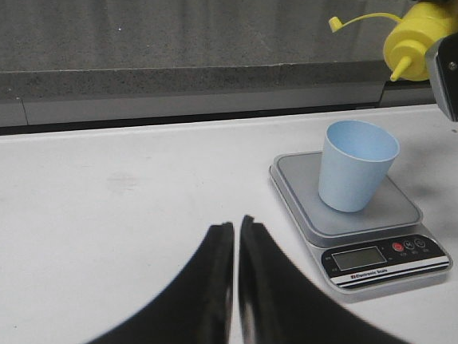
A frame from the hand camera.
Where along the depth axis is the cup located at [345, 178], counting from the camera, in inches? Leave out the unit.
15.8
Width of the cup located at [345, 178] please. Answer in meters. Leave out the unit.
0.067
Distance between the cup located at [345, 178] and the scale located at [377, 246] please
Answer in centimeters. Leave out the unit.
8.6
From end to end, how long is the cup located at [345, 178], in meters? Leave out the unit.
0.101
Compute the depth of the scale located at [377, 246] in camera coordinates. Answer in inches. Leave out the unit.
16.6
